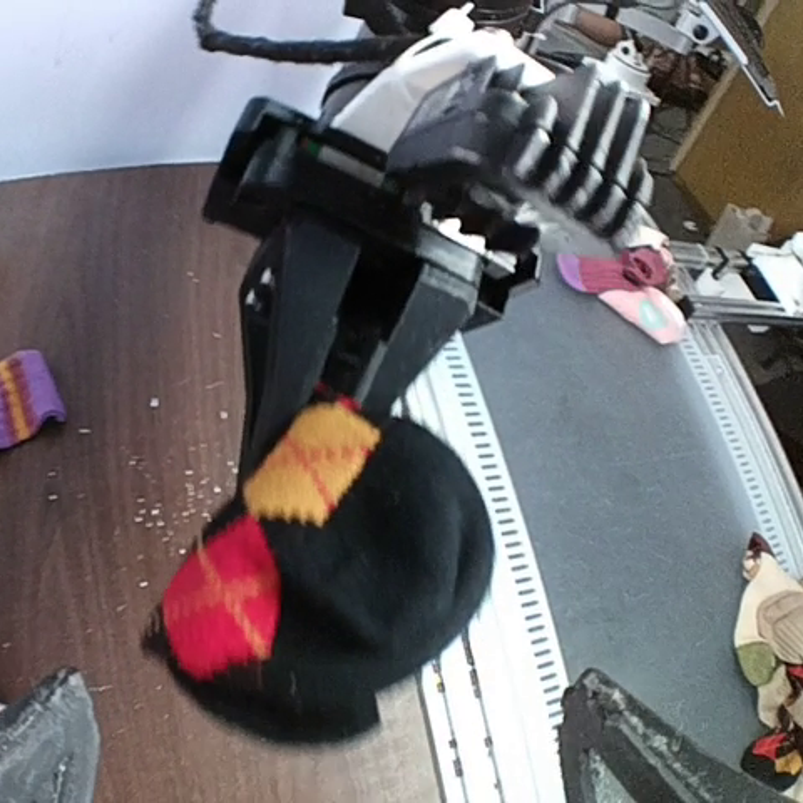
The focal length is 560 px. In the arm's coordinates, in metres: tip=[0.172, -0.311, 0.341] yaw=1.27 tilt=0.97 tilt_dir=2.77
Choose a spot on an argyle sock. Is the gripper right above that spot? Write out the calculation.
Argyle sock: at (338, 572)
Going straight down, the gripper lands at: (326, 711)
Gap right in the image ≈ 0.003 m
Gap up in the image ≈ 0.029 m
Image right, in the arm's axes = (cos(yaw), sin(yaw)) = (cos(1.27), sin(1.27)) = (0.296, 0.955)
Image up, in the arm's axes = (-sin(yaw), cos(yaw)) = (-0.955, 0.296)
Move = gap right × image right + gap up × image up = 0.003 × (0.296, 0.955) + 0.029 × (-0.955, 0.296) = (-0.027, 0.011) m
New position = tip + move = (0.172, -0.311) + (-0.027, 0.011) = (0.145, -0.300) m
Distance to move = √((-0.027)² + 0.011²) = 0.029 m
Lined up (within 0.02 m)? 0.029 ≥ 0.02, so no
